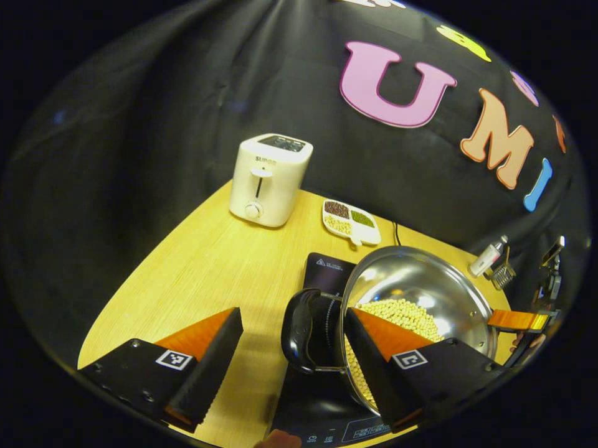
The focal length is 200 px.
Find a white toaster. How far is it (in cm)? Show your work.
Location: (269, 179)
Edges: (234, 167), (299, 189)
Span in pixels = sqrt((299 - 234)^2 + (189 - 167)^2) = 69 px
True span: about 11.9 cm
Distance from the camera = focal length * true span / span in pixels = 200 * 11.9 / 69 = 34.5 cm
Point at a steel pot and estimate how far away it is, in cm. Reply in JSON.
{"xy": [422, 280], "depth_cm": 23.9}
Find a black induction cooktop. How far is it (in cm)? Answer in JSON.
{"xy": [323, 271], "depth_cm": 25.6}
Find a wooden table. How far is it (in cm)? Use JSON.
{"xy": [205, 268], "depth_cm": 25.3}
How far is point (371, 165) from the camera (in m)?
0.481
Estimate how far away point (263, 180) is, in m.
0.317
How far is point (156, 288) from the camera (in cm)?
19.7
